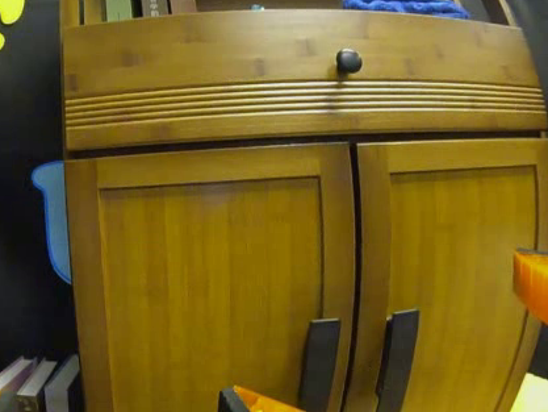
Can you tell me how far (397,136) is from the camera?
1.413ft

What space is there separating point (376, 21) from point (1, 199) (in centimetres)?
78.5

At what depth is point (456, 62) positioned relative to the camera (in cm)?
43.3

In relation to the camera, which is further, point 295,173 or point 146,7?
point 146,7

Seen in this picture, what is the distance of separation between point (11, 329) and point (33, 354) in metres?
0.08

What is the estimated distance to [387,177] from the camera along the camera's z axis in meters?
0.43

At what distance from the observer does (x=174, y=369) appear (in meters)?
0.40

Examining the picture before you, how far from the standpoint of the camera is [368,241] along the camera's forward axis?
16.80 inches

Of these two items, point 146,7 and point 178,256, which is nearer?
point 178,256

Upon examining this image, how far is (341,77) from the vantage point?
1.350 ft

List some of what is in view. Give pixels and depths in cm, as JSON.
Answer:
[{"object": "wooden shoe cabinet", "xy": [301, 99], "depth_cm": 40.4}]

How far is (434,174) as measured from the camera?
1.447 feet

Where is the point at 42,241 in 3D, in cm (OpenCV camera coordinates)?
(-47.0, 8.8, 76.6)

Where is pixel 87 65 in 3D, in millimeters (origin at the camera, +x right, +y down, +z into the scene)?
(-178, -163, 369)

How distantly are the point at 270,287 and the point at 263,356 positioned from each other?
3.30 inches

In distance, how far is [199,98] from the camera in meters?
0.39

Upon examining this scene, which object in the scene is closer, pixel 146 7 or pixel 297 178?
pixel 297 178

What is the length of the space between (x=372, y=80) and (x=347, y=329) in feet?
0.94
